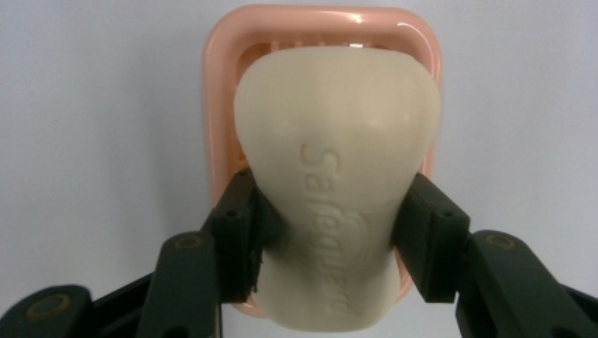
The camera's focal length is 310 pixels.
The camera sees the spot at pixel (422, 207) at a depth of 7.8 centimeters.
The camera is separated from the spot at pixel (229, 255) by 7.2 centimeters.
In camera coordinates, the spot at pixel (164, 158) has a depth of 14.6 centimeters.
Relative to the camera, the spot at pixel (460, 19) sits at a depth of 13.8 centimeters.
In the real scene, the spot at pixel (83, 189) and the spot at pixel (164, 158) are separated by 4.2 centimeters, point to point.
